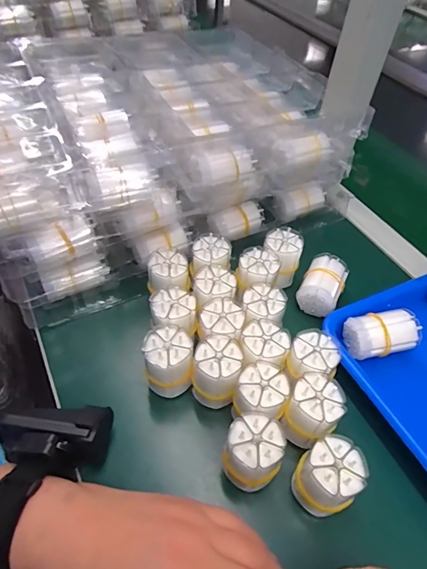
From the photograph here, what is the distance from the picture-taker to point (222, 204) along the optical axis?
1.370ft

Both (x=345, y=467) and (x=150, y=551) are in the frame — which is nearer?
(x=150, y=551)

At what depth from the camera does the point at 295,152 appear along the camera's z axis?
0.408 metres

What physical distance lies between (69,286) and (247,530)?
0.260 m

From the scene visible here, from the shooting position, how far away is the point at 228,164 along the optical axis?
384 millimetres

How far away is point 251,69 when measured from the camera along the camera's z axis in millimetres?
526

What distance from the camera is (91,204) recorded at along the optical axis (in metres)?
0.350

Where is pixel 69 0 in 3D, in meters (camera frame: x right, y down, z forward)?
(-0.244, -0.482, 0.666)

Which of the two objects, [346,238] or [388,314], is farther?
[346,238]

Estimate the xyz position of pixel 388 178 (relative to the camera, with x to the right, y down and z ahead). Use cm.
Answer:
(28.0, -16.9, 62.8)

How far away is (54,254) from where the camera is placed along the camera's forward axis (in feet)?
1.177

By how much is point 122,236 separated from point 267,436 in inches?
9.11

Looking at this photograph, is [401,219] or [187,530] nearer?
[187,530]

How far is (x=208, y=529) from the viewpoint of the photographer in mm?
244

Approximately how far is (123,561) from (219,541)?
0.188 feet

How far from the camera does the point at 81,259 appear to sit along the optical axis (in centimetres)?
38.6

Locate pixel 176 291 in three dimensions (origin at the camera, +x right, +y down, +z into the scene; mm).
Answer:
(-33, 7, 348)

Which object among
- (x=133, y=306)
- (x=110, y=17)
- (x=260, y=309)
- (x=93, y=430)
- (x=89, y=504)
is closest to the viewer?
(x=89, y=504)

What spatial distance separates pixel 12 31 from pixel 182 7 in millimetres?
324

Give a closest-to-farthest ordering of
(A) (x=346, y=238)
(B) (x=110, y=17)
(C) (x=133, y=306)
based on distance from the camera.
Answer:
(C) (x=133, y=306), (A) (x=346, y=238), (B) (x=110, y=17)

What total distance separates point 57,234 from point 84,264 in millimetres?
40

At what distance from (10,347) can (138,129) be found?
1.232 ft

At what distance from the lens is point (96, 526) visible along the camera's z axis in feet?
0.784
